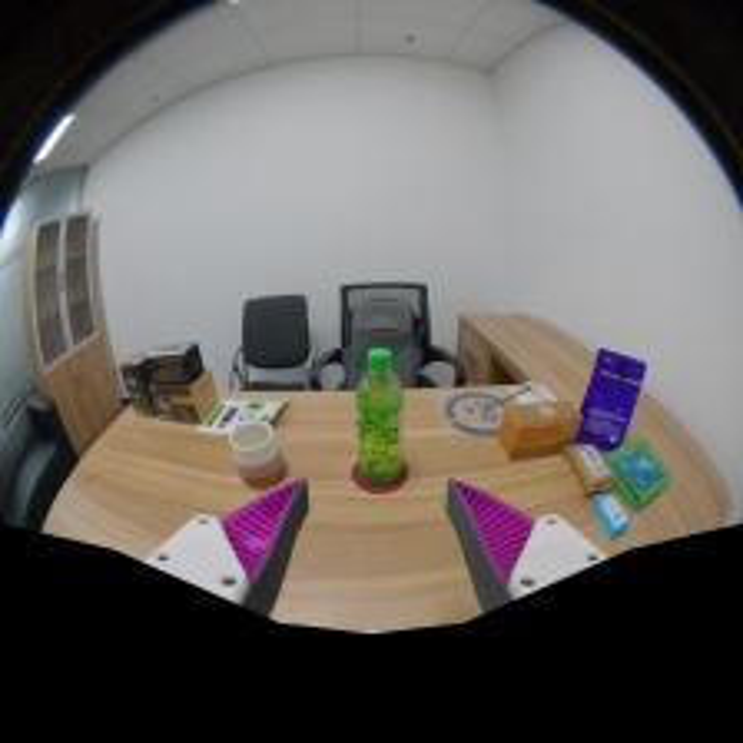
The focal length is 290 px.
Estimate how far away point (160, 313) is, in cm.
160.5
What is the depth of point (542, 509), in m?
0.34
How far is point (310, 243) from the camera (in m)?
1.51
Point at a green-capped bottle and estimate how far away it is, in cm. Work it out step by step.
Location: (379, 399)
Edges: (359, 416), (399, 416)
Span in pixels = 399 − 359 = 40 px
True span ≈ 5.2 cm
Distance = focal length × true span / span in pixels = 290 × 5.2 / 40 = 37.7 cm
